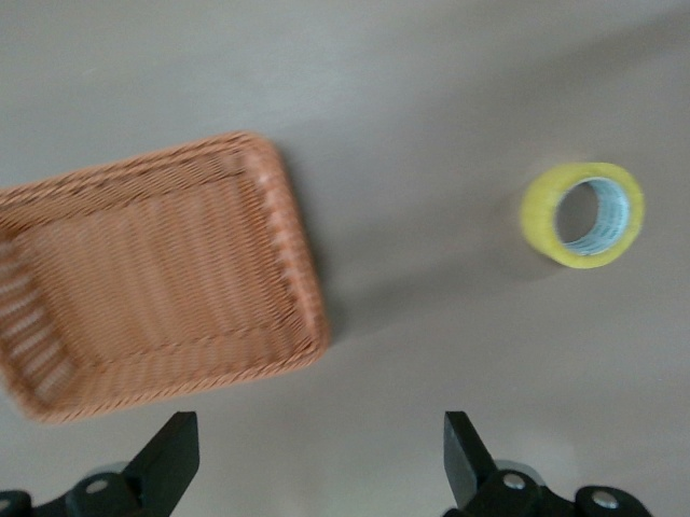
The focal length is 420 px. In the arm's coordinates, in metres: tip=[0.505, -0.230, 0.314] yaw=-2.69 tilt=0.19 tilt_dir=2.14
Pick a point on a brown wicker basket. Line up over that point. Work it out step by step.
Brown wicker basket: at (159, 279)
Going straight down, the gripper lands at: (332, 241)
Gap right in the image ≈ -0.197 m
Gap up in the image ≈ -0.038 m
Image right, in the arm's axes = (cos(yaw), sin(yaw)) = (cos(-2.69), sin(-2.69)) = (-0.900, -0.436)
Image up, in the arm's axes = (-sin(yaw), cos(yaw)) = (0.436, -0.900)
Move = gap right * image right + gap up * image up = -0.197 * (-0.900, -0.436) + (-0.038) * (0.436, -0.900) = (0.161, 0.120) m
New position = tip + move = (0.505, -0.230) + (0.161, 0.120) = (0.666, -0.110) m
Length of the move = sqrt(0.161^2 + 0.120^2) = 0.201 m
Lined up to begin with (within 0.02 m)? 0.201 >= 0.02, so no
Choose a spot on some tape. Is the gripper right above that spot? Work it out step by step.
Tape: at (617, 226)
Going straight down, the gripper lands at: (332, 241)
Gap right in the image ≈ 0.300 m
Gap up in the image ≈ 0.016 m
Image right, in the arm's axes = (cos(yaw), sin(yaw)) = (cos(-2.69), sin(-2.69)) = (-0.900, -0.436)
Image up, in the arm's axes = (-sin(yaw), cos(yaw)) = (0.436, -0.900)
Move = gap right * image right + gap up * image up = 0.300 * (-0.900, -0.436) + 0.016 * (0.436, -0.900) = (-0.263, -0.145) m
New position = tip + move = (0.505, -0.230) + (-0.263, -0.145) = (0.242, -0.375) m
Length of the move = sqrt((-0.263)^2 + (-0.145)^2) = 0.300 m
Lined up (within 0.02 m)? 0.300 >= 0.02, so no
